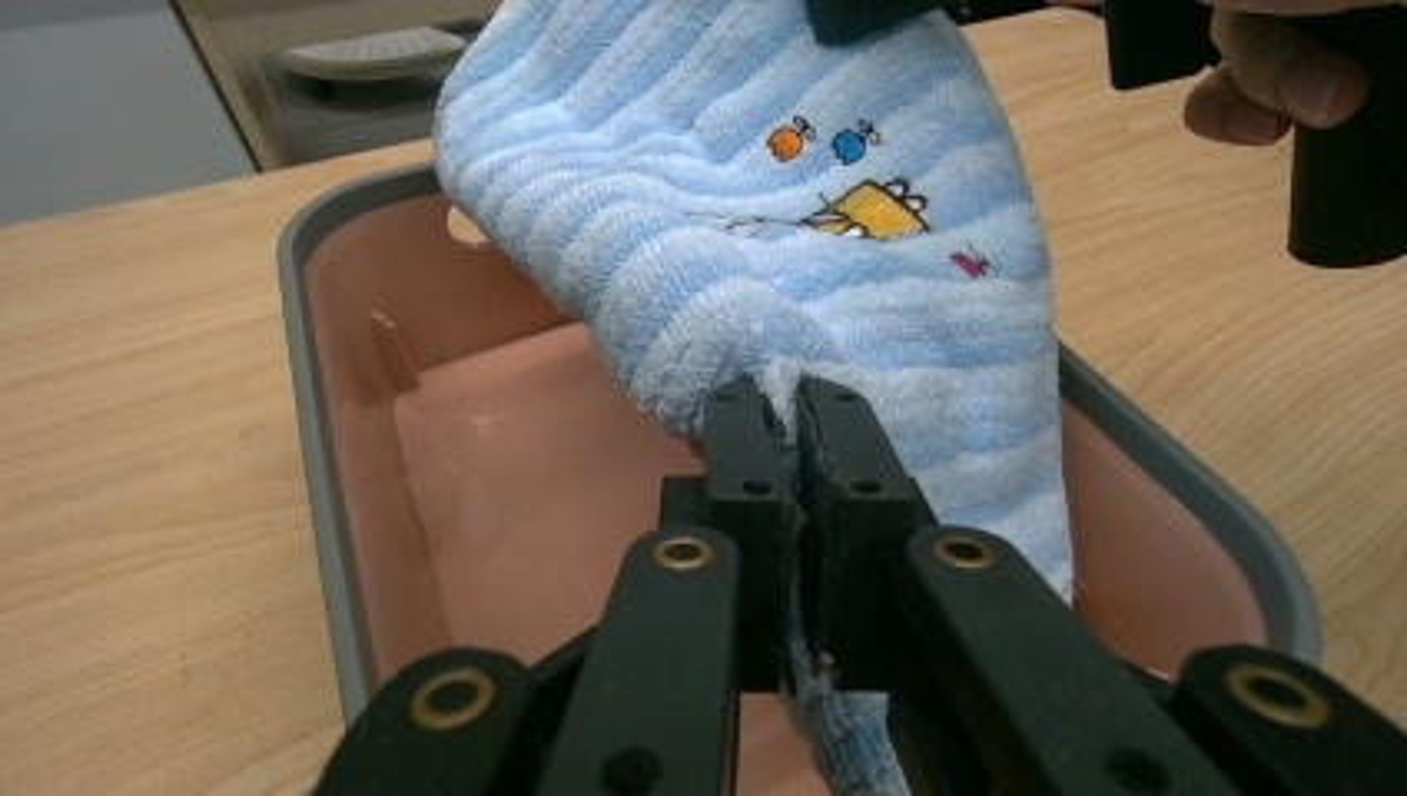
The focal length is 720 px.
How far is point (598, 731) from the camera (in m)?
0.050
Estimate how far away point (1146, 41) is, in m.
0.157
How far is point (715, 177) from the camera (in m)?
0.183
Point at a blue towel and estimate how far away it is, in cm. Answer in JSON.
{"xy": [748, 190], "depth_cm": 18.1}
